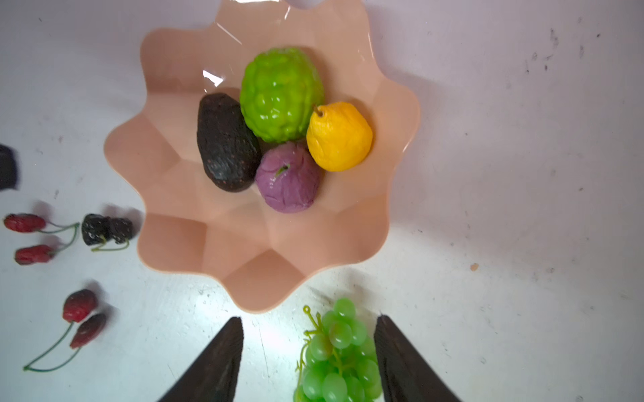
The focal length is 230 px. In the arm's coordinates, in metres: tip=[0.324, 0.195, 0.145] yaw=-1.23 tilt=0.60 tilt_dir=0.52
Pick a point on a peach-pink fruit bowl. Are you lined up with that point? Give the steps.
Peach-pink fruit bowl: pixel (261, 275)
Spot straight below the gripper: (324, 271)
Error right in the picture ≈ -0.048 m
Error up in the picture ≈ 0.004 m
Picture right, in the arm's axes = (cos(yaw), sin(yaw)) = (cos(-1.23), sin(-1.23)) = (0.334, -0.942)
Picture up, in the arm's axes = (-sin(yaw), cos(yaw)) = (0.942, 0.334)
Move = error right * picture right + error up * picture up = -0.048 * (0.334, -0.942) + 0.004 * (0.942, 0.334) = (-0.012, 0.047) m
Target = tip + move = (0.324, 0.195) + (-0.012, 0.047) = (0.312, 0.242) m
Length of the move = sqrt((-0.012)^2 + 0.047^2) = 0.049 m
Lined up (within 0.02 m)? 0.049 >= 0.02, so no
